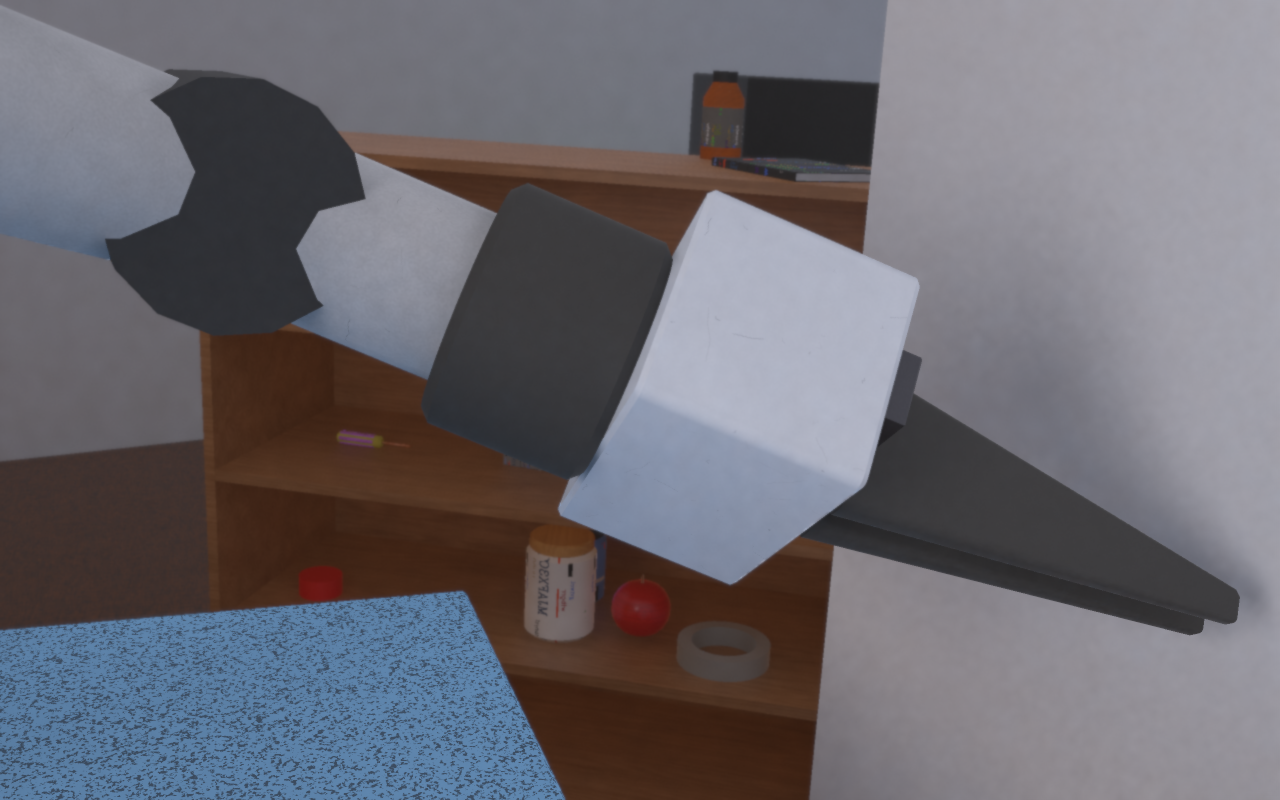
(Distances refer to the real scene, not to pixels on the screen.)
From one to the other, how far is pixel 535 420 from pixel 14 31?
0.461 ft

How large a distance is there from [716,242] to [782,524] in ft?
0.244

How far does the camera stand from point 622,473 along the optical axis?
32.4cm

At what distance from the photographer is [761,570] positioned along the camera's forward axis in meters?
1.664

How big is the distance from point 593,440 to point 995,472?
0.361 feet

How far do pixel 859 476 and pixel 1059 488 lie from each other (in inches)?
3.32

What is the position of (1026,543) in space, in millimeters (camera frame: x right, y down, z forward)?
(102, 38, 331)

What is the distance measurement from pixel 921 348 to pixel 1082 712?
0.543ft

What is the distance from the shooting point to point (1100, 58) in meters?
0.423

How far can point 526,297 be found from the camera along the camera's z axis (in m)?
0.301

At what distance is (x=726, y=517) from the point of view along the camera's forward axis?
327mm

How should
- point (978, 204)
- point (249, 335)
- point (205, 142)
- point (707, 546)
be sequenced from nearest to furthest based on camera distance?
point (205, 142) < point (707, 546) < point (978, 204) < point (249, 335)

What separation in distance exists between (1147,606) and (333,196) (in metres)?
0.249

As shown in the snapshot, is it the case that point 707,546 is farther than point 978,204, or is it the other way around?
point 978,204

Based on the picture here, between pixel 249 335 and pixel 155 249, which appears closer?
pixel 155 249

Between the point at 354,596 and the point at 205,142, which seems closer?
the point at 205,142

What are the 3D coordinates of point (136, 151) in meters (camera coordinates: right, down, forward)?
(-0.112, -0.055, 0.278)

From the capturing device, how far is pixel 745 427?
283mm

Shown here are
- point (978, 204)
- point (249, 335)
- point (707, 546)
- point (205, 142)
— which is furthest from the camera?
point (249, 335)

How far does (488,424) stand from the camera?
1.031 feet

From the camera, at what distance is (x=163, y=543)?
271.2 centimetres

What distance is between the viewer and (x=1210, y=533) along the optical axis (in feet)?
1.258

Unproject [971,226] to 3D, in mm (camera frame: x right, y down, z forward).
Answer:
(132, -69, 498)
